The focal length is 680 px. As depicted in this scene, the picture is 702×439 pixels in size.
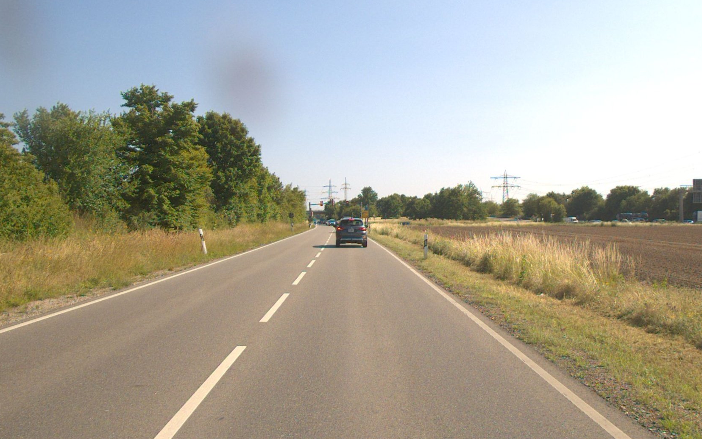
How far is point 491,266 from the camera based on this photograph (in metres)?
22.0

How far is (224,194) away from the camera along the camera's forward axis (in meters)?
51.6

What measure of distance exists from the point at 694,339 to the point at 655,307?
6.55 feet

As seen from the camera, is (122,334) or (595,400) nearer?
(595,400)

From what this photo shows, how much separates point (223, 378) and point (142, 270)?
44.3 ft

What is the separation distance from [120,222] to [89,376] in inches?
982

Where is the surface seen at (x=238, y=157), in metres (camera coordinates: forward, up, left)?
(53.40, 4.61, 8.73)

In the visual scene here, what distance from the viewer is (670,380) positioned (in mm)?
6701

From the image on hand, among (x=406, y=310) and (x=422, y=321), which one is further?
(x=406, y=310)

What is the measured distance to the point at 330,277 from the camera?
18.2 metres

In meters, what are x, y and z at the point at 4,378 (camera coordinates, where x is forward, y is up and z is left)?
(6.59, -1.44, 3.29)

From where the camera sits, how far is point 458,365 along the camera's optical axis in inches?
282

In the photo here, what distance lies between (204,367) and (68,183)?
76.0 feet

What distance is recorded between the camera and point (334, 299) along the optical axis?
43.0ft

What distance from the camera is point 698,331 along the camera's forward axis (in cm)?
928

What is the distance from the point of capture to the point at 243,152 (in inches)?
2084

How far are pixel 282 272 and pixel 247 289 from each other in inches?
184

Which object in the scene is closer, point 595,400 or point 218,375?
point 595,400

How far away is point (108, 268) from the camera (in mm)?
16818

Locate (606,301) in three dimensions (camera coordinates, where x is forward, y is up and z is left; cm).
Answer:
(1279, -148, -481)

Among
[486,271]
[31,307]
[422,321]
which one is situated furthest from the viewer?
[486,271]

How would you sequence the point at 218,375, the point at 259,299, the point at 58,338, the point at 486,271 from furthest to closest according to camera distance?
the point at 486,271, the point at 259,299, the point at 58,338, the point at 218,375

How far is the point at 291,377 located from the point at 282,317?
4.03 metres
